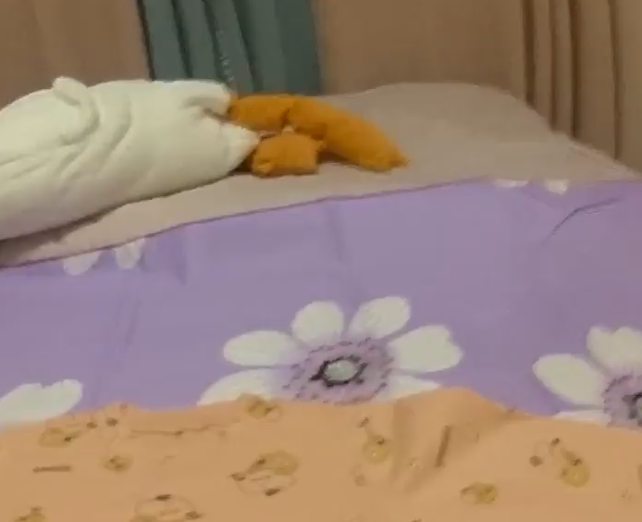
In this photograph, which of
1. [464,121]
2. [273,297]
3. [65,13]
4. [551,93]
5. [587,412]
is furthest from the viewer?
[551,93]

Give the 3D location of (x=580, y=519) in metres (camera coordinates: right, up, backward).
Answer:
(0.190, -0.160, -0.339)

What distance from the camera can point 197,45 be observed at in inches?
53.57

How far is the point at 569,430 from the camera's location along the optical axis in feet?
1.385

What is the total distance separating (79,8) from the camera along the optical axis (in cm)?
130.5

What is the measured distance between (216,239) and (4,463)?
388 millimetres

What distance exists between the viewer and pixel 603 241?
2.238ft

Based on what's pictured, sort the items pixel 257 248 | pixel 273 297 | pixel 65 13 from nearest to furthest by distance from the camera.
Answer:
pixel 273 297, pixel 257 248, pixel 65 13

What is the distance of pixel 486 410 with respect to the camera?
1.388 ft

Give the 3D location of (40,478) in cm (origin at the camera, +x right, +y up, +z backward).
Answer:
(-21.3, -16.5, -37.6)

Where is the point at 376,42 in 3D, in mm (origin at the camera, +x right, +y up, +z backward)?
(167, 566, -1410)

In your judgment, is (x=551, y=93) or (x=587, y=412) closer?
(x=587, y=412)

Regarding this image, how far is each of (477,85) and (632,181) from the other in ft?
2.219

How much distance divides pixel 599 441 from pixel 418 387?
6.55 inches

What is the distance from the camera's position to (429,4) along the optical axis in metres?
1.382

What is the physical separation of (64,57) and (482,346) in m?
1.310

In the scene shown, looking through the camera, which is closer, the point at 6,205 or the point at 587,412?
the point at 587,412

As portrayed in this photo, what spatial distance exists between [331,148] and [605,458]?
0.650 metres

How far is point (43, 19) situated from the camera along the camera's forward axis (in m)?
1.307

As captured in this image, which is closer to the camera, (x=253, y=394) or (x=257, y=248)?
(x=253, y=394)

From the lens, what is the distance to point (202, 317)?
1.990 feet

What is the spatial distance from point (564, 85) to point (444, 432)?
4.573 feet

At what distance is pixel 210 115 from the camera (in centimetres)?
85.2
